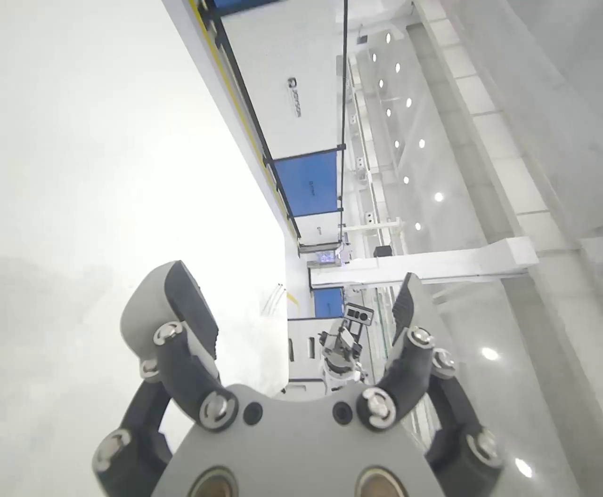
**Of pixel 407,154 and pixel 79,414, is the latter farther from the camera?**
no

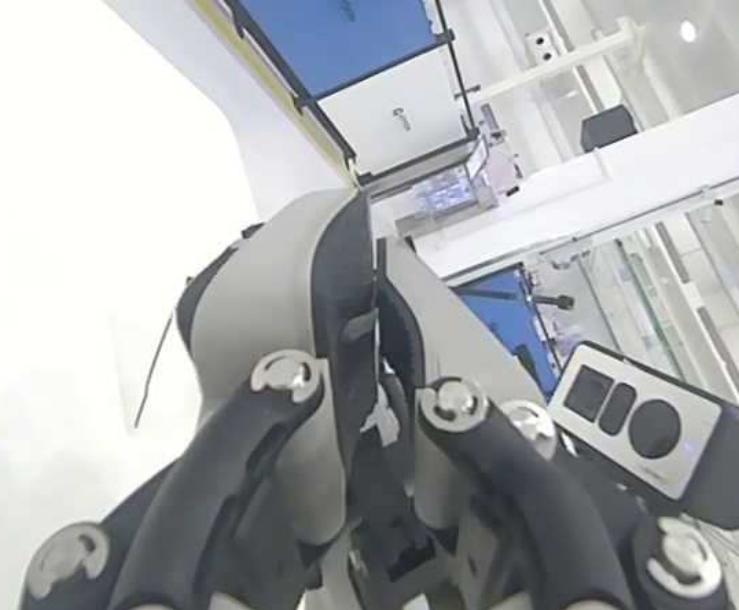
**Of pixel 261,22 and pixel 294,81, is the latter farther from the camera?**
yes

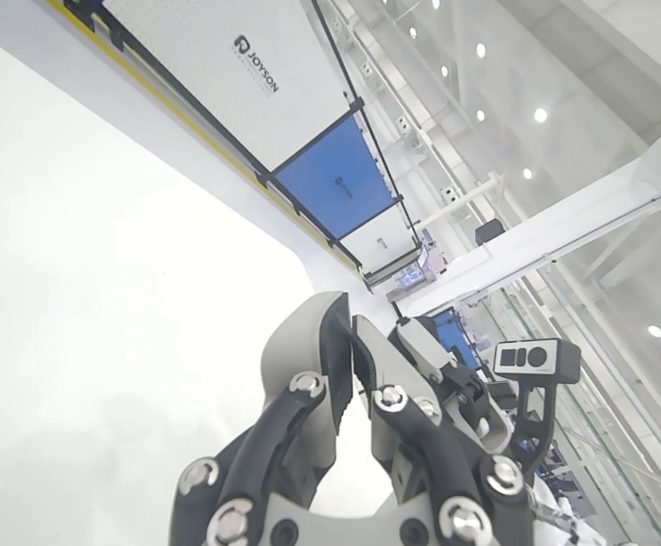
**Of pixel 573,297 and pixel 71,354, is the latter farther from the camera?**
no

